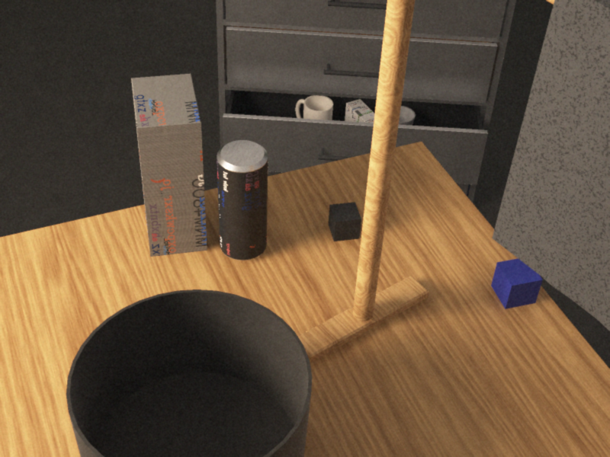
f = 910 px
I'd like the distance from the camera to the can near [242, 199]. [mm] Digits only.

947

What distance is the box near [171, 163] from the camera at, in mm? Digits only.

929

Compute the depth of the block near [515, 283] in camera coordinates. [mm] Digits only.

951

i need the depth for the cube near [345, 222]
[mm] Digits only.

1024

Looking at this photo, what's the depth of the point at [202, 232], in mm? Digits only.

1002

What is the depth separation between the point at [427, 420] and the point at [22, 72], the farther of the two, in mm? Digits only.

1857

